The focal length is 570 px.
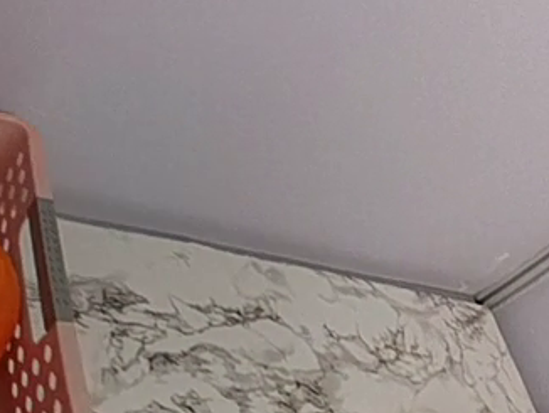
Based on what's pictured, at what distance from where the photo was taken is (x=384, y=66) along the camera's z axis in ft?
1.441

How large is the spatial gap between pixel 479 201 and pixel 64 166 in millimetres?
480

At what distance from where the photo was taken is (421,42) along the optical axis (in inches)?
16.92

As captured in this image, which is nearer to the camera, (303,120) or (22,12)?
(22,12)

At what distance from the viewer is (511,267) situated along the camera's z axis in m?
0.877

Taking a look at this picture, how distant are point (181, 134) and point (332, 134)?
133 mm

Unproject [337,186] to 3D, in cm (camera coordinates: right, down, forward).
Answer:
(6.0, -2.0, 54.3)

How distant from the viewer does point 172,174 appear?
453 mm

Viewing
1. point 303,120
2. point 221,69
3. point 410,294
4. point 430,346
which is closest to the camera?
point 221,69

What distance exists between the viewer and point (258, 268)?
0.543m

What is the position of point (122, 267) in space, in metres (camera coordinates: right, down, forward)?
(-0.118, 0.046, 0.429)

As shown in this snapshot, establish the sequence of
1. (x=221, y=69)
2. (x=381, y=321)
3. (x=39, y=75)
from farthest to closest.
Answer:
(x=381, y=321)
(x=221, y=69)
(x=39, y=75)

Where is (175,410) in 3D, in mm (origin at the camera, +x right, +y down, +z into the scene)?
(-69, 142, 374)

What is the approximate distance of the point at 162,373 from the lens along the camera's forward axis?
38.7 centimetres

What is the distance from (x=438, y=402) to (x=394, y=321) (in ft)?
0.360

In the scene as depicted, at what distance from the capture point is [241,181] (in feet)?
1.605

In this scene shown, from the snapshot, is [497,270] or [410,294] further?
[497,270]

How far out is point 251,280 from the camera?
0.524 m

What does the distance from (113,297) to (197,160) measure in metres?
0.127

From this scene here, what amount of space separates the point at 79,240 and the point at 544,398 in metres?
0.780

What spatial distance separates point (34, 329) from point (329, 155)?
1.002ft

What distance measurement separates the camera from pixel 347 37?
40.4 cm

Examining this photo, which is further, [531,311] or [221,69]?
[531,311]
